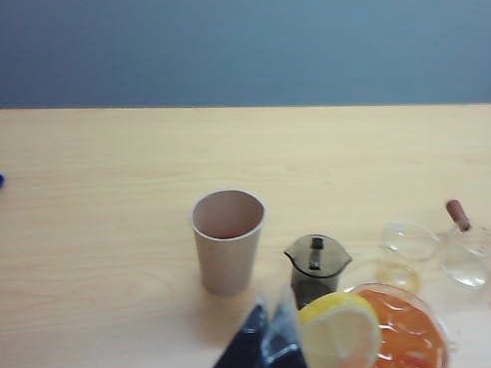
<question>I'm about to grab the paper cup. How wide is it, in cm? Reply in plain English.</question>
<answer>The real-world width of the paper cup is close to 6.4 centimetres.</answer>
<question>From the image, estimate how long the paper cup really is. (in cm) Reply in plain English.</question>
<answer>Physically, the paper cup is about 10.8 centimetres in length.</answer>
<question>Estimate the distance that separates the paper cup at pixel (226, 242) and the goblet at pixel (408, 345). (in cm) Reply in plain English.</question>
<answer>Straight-line distance, the paper cup to the goblet: 22.4 centimetres.</answer>
<question>Looking at this photo, is the paper cup or the lemon slice farther from where the picture was taken? Reply in plain English.</question>
<answer>Between the paper cup and the lemon slice, the one lying at greater depth is the paper cup.</answer>
